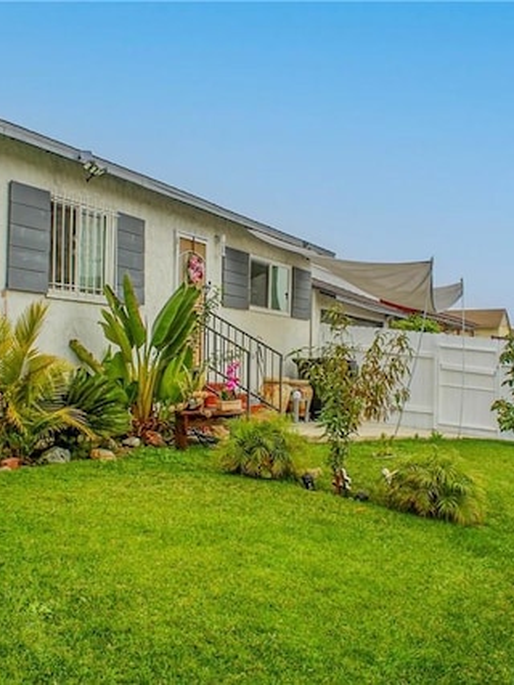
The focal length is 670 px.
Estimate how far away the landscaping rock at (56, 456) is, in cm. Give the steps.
Edge pixels: (39, 458), (70, 457)
Actual size ~ 35.7 cm
Apparent size = sqrt((70 - 39)**2 + (458 - 457)**2) = 31 px
Distance from the camera = focal length * actual size / apparent size = 670 * 35.7 / 31 = 771.6 cm
